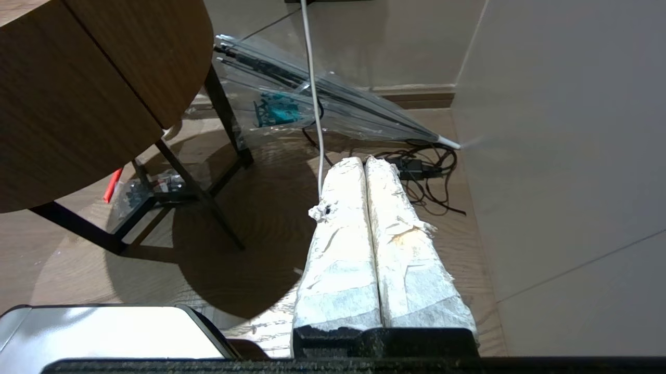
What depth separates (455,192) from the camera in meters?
0.781

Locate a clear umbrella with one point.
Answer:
[322,98]

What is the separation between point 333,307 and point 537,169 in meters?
0.522

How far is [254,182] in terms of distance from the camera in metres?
0.820

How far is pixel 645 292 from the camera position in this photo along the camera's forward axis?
0.321 metres

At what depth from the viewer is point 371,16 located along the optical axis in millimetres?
674

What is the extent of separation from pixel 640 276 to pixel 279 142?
72.7 centimetres

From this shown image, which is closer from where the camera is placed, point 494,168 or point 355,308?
point 355,308

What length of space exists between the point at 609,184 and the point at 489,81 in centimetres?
35.4

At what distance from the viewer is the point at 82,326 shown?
0.436 metres

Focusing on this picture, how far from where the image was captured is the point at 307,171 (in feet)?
2.709

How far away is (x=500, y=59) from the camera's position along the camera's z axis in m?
0.599

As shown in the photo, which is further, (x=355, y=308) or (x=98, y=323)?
(x=98, y=323)

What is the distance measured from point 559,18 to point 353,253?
20.02 inches

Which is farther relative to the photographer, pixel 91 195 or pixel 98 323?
pixel 91 195

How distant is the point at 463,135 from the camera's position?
80.6 centimetres

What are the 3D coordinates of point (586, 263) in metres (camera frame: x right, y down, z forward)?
(0.302, 0.089, 0.397)

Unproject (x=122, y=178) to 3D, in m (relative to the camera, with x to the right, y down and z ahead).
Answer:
(-0.528, -0.026, 0.830)
